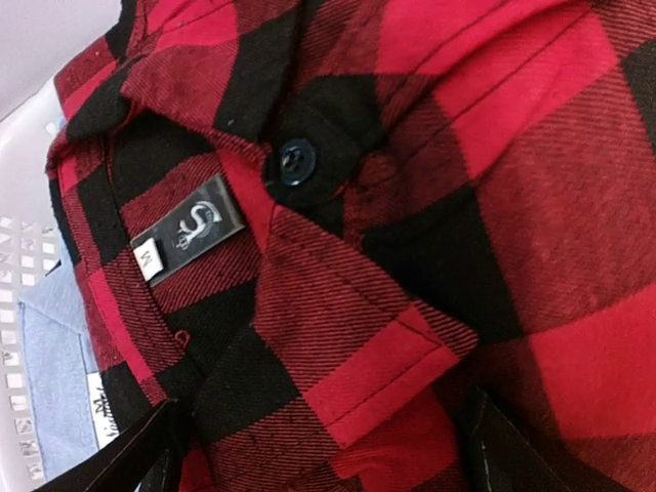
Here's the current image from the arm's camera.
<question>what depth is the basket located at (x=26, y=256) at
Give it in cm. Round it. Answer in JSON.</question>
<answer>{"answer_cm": 25}</answer>
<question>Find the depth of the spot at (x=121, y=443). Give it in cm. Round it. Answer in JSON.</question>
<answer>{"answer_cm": 6}</answer>
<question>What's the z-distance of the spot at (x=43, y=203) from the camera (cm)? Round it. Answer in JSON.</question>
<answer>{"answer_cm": 26}</answer>
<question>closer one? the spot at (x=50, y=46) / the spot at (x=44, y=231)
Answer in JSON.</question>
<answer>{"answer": "spot at (x=44, y=231)"}</answer>
